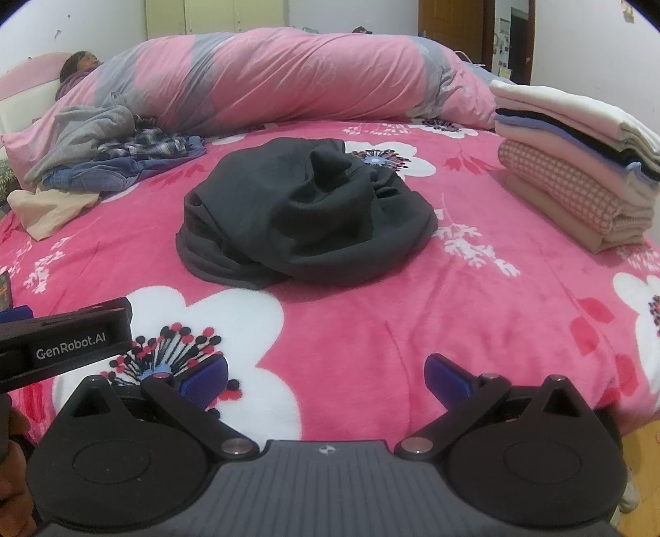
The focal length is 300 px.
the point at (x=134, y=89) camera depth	531 millimeters
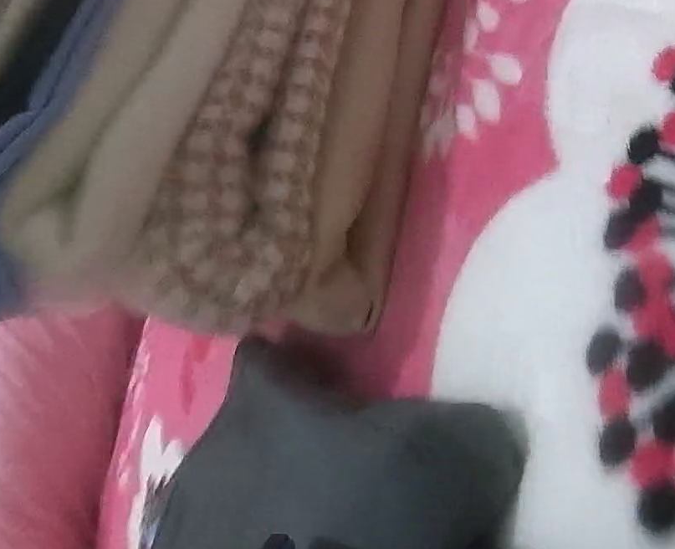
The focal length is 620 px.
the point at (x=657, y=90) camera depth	128 millimeters
